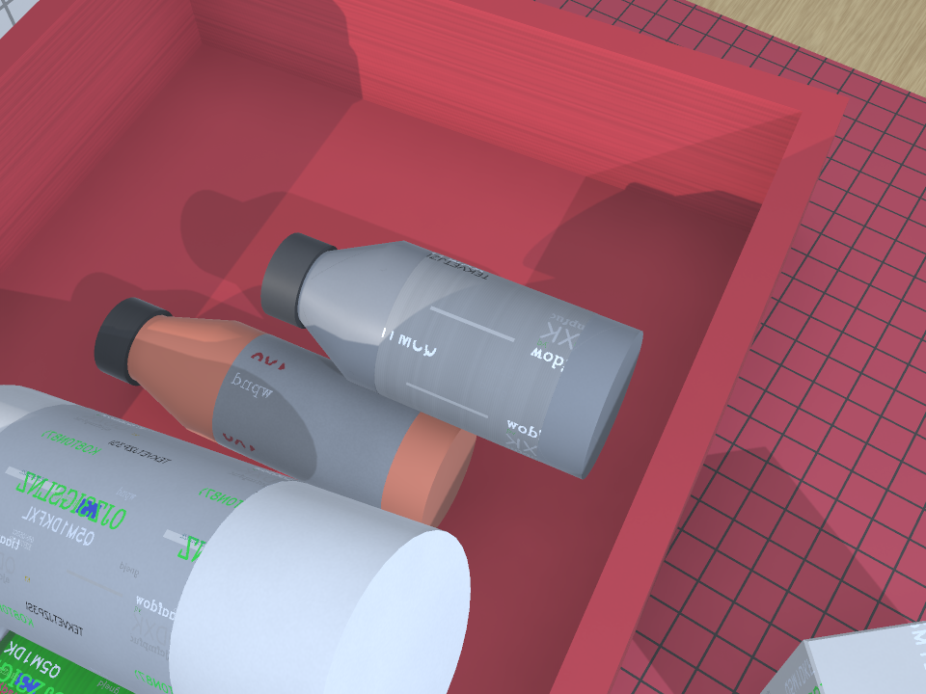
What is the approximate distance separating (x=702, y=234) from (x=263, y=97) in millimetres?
207

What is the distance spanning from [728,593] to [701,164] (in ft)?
0.550

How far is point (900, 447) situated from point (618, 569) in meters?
0.157

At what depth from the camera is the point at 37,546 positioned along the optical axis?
0.827 ft

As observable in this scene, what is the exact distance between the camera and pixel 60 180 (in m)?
0.457

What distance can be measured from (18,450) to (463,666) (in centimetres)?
16.1

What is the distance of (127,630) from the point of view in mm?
238

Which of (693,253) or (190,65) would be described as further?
(190,65)

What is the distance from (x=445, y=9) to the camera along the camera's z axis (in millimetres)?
427

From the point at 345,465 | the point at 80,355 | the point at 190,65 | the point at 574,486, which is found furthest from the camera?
the point at 190,65

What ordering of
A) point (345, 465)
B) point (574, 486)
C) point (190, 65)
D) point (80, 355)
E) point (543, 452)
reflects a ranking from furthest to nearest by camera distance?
point (190, 65), point (80, 355), point (574, 486), point (345, 465), point (543, 452)

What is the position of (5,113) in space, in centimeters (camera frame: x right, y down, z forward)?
(-17.4, -8.9, 41.3)

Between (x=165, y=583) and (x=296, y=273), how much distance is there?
0.464 feet

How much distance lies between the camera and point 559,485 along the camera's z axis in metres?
0.390

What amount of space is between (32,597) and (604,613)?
14.4 centimetres

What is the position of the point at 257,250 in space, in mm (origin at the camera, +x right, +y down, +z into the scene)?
(-85, -40, 449)

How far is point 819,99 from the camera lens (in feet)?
1.281

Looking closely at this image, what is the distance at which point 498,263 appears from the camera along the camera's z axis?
444 millimetres

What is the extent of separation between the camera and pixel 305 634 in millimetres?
218

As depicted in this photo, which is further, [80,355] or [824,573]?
[80,355]

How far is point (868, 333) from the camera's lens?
426mm

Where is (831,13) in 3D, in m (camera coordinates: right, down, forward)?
(0.554, -0.501, 1.633)
